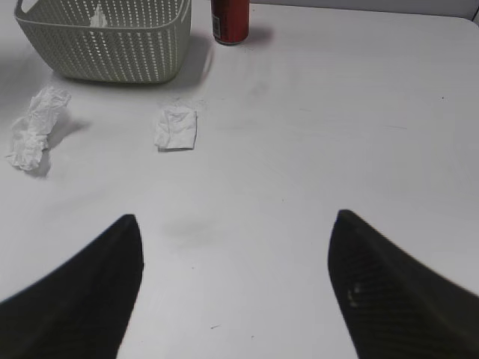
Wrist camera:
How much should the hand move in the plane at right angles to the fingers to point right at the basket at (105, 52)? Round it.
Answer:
The offset is 6 inches to the left and 1 inch up.
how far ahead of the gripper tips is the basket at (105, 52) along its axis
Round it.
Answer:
The basket at (105, 52): 15 inches.
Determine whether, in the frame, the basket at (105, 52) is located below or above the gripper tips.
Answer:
The basket at (105, 52) appears above the gripper tips in the frame.
